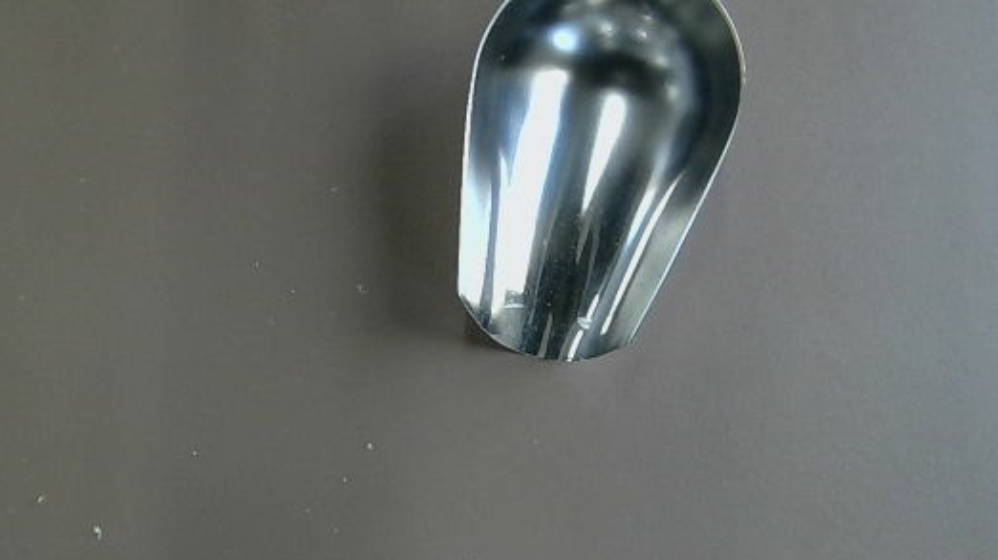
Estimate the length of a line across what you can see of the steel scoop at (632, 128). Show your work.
Physical size ≈ 9.4 cm
Edges: (468, 106), (728, 141)
Size in pixels = √((728 − 468)² + (141 − 106)²) = 262 px
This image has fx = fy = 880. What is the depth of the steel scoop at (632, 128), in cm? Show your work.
Depth = focal length × physical size / size in pixels = 880 × 9.4 / 262 = 31.6 cm
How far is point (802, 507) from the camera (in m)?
0.333
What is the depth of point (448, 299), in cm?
35.0
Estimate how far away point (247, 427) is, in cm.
34.9
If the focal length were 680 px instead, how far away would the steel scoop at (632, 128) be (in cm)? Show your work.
Depth = focal length × physical size / size in pixels = 680 × 9.4 / 262 = 24.4 cm
